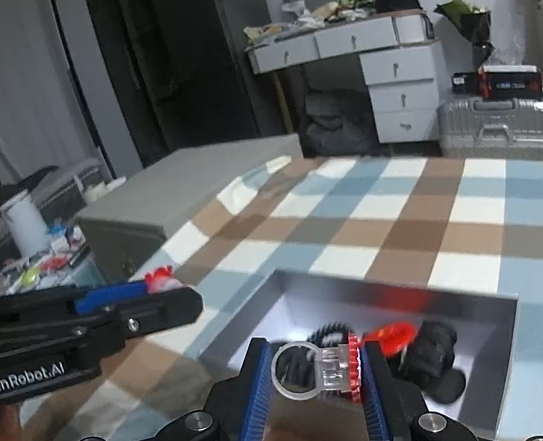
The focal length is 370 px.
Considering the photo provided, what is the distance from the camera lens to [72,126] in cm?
302.0

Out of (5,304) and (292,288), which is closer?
(5,304)

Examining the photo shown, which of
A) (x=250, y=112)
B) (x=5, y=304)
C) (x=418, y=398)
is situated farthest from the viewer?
(x=250, y=112)

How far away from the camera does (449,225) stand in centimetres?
37.4

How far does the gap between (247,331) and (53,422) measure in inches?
9.28

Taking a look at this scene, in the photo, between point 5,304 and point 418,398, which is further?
point 5,304

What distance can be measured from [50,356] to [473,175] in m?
0.519

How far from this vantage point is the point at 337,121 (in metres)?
1.960

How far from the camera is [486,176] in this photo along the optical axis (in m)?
0.446

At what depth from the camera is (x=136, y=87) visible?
2.553 meters

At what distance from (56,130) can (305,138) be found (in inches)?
92.63

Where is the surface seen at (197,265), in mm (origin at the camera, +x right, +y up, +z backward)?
(-96, -57, -471)

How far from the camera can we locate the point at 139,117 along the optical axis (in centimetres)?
270.4

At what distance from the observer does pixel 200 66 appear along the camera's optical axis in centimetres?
206.8

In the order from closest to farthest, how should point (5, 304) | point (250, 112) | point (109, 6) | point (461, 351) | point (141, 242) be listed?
1. point (5, 304)
2. point (461, 351)
3. point (141, 242)
4. point (250, 112)
5. point (109, 6)

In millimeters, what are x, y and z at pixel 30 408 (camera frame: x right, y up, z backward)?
(-275, -195, -306)

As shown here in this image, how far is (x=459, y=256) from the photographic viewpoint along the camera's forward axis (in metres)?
0.324

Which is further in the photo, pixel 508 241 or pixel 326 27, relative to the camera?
pixel 326 27

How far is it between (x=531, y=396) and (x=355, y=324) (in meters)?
0.141

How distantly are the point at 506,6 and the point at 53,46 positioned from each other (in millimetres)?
3444

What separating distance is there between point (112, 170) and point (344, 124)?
2.229m

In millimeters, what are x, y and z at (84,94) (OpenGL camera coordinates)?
(-1684, 1135, -2864)

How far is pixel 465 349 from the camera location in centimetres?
21.6
